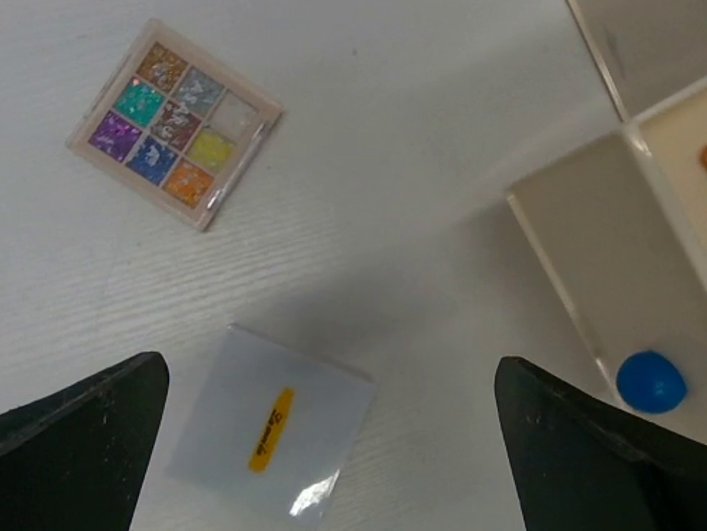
Q1. If this photo were flipped upside down, would the blue knob @ (651, 386) appear above the colourful eyeshadow palette @ (177, 125)?
A1. yes

Q2. Which direction should the colourful eyeshadow palette @ (177, 125) be pushed, toward the camera or away from the camera, so it ends up the same distance from the lens as the blue knob @ (651, 386)?
A2. toward the camera

Q3. Cutting the photo along a vertical line between the colourful eyeshadow palette @ (177, 125) and the blue knob @ (651, 386), which half, left or right, would the blue knob @ (651, 386) end up in?
A3. right

Q4. If the blue knob @ (651, 386) were pushed straight away from the colourful eyeshadow palette @ (177, 125), which way would it move from the camera's view, right or left?
A4. right

Q5. If the blue knob @ (651, 386) and the colourful eyeshadow palette @ (177, 125) swapped places, would the blue knob @ (651, 386) end up closer to the camera than it is now?
A5. no

